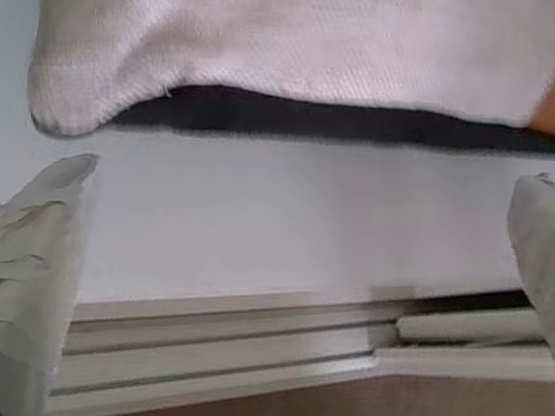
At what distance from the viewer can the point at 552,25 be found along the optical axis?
0.931 ft

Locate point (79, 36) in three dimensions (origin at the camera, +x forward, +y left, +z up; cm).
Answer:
(17.8, 5.7, 5.0)

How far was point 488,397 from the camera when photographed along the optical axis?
1.069 metres

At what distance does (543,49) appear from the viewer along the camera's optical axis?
285 millimetres

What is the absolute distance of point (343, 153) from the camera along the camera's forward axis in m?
0.349

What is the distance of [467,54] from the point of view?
26.0cm

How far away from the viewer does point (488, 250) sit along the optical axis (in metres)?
0.413

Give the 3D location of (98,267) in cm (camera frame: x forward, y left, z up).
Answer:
(26.3, 7.6, -2.5)

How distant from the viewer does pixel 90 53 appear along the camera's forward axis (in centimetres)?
17.8

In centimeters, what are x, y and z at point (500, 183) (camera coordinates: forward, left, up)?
(43.0, -15.0, 1.6)

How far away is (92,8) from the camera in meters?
0.179

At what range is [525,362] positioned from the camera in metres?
0.594
